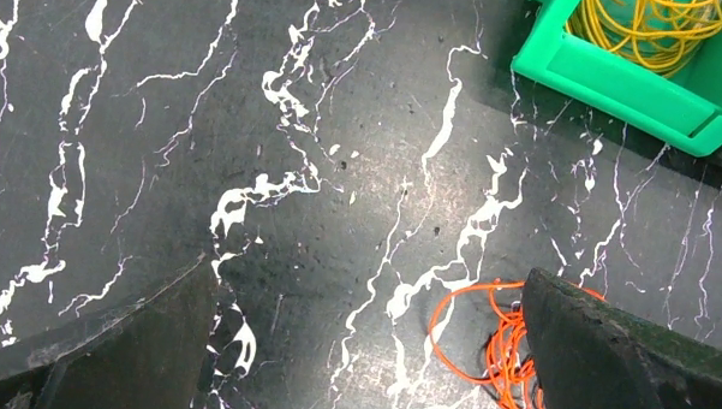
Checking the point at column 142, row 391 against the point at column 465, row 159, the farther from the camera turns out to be the point at column 465, row 159.
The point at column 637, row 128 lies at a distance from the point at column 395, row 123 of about 13.1 cm.
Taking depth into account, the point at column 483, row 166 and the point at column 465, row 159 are 1.1 cm apart.
